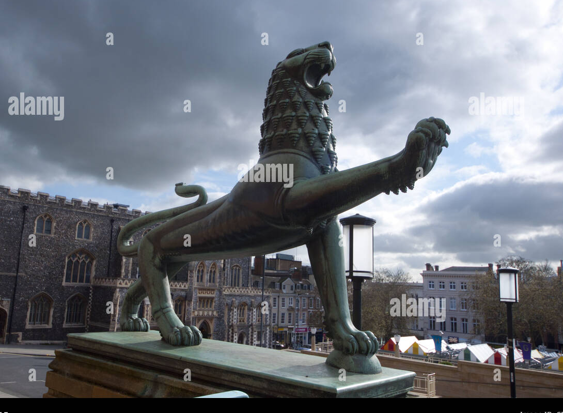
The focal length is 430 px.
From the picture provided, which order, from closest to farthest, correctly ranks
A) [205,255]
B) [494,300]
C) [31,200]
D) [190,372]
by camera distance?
[190,372], [205,255], [31,200], [494,300]

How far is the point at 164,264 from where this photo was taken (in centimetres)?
354

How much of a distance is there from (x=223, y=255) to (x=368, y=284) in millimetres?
41636

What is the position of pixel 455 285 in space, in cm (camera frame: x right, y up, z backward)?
(2310, -1046, -5785)

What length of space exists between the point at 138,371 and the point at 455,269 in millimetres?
63514

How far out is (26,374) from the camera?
1669cm

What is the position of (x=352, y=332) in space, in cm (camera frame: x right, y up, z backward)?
(41, -74, -254)

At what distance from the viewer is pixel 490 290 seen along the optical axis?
36.1 metres

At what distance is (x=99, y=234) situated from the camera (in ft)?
111

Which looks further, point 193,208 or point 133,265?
point 133,265

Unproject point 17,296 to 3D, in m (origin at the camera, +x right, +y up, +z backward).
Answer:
(-18.24, -6.25, -29.01)

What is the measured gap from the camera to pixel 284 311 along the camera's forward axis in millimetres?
48098

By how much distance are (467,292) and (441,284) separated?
891 cm

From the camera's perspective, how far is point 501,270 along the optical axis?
7.61 m

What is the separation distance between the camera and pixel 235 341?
38241mm

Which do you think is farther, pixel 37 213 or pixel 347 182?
pixel 37 213

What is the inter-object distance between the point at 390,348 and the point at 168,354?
705 inches

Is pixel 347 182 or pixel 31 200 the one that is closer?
pixel 347 182

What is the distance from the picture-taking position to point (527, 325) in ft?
117

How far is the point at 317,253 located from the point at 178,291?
34441 mm

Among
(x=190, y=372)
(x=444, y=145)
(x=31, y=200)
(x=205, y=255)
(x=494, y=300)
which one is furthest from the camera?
(x=494, y=300)

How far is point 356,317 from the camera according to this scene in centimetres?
485

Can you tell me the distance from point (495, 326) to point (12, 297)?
124 ft
